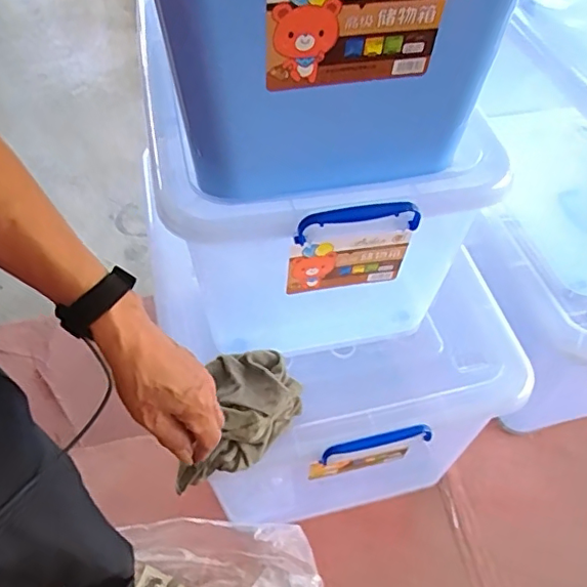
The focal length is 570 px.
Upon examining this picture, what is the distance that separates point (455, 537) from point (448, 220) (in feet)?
2.23

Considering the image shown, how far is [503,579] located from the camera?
116.6 centimetres

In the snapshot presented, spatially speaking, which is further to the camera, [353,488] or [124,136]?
[124,136]

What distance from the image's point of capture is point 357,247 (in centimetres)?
74.7

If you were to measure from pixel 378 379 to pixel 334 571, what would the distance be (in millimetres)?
491

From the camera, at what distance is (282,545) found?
1.14 metres

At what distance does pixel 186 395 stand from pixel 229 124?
272 millimetres

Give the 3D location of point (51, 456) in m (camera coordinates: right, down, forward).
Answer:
(-0.272, 0.183, 0.655)

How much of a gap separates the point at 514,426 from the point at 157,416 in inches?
42.94

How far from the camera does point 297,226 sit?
64.3cm

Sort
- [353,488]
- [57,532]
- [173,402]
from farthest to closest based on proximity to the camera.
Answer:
[353,488] → [57,532] → [173,402]

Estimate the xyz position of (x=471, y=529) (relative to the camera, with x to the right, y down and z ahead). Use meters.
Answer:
(0.380, 0.501, 1.216)

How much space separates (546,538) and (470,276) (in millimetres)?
614

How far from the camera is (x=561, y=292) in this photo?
1.10m

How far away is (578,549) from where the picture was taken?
47.08 inches

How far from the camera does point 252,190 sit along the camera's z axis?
2.118ft

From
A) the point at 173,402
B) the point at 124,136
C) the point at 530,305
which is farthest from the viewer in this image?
the point at 124,136

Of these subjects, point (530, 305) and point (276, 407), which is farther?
point (530, 305)

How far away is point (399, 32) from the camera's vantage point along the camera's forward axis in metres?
0.52

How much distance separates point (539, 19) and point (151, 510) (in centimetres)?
121.5

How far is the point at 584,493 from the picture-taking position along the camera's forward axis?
127.1 centimetres

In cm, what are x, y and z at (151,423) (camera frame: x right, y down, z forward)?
(-12.0, 11.0, 49.0)
